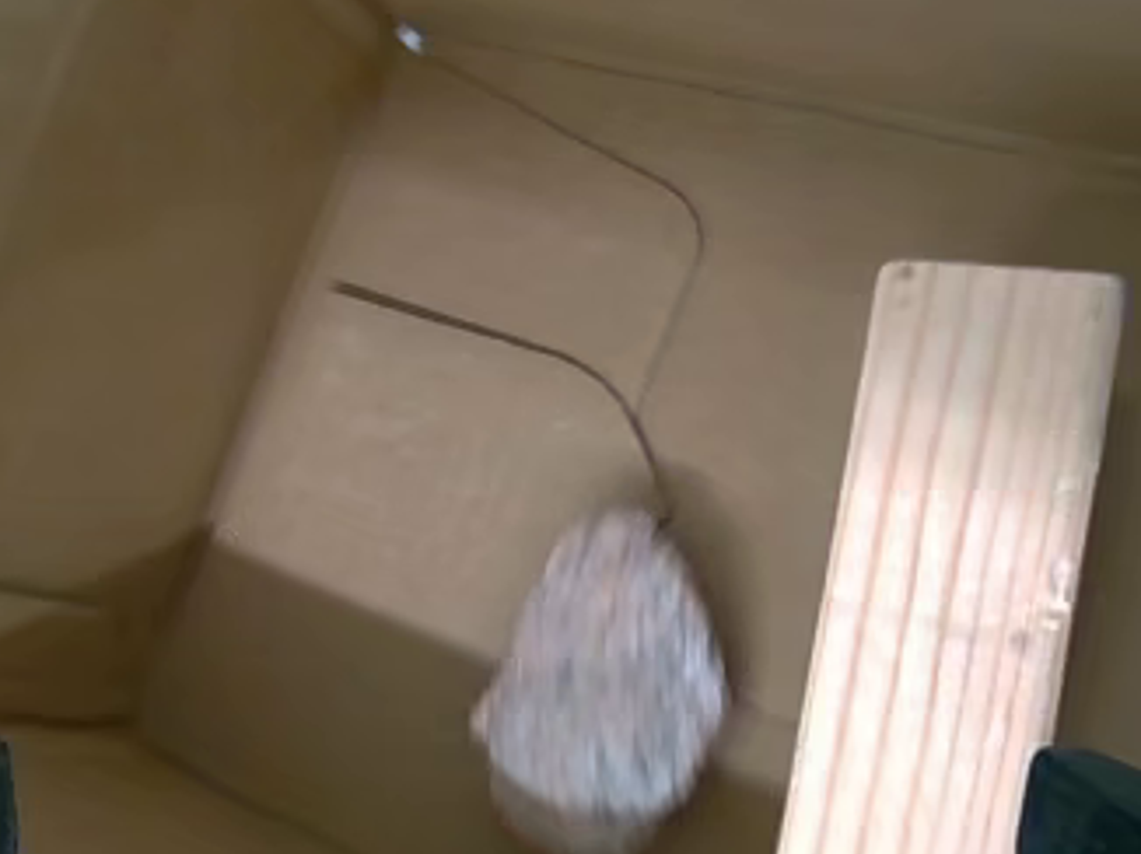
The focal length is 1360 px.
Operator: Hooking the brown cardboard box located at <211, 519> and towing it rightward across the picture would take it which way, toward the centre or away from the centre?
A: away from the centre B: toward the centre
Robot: B
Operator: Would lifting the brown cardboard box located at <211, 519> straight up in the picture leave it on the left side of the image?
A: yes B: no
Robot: A
